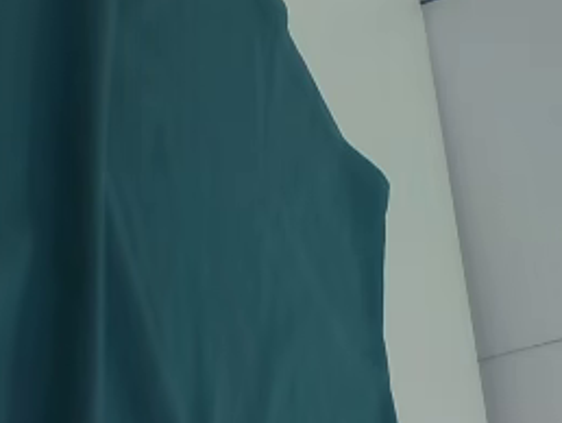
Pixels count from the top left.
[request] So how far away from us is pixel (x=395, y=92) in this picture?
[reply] 1.012 m
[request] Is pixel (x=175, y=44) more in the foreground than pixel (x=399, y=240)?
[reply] yes
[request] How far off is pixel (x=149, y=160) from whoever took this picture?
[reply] 0.479 m
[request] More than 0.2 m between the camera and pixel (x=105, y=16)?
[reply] yes
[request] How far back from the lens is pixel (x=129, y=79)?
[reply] 0.481 m
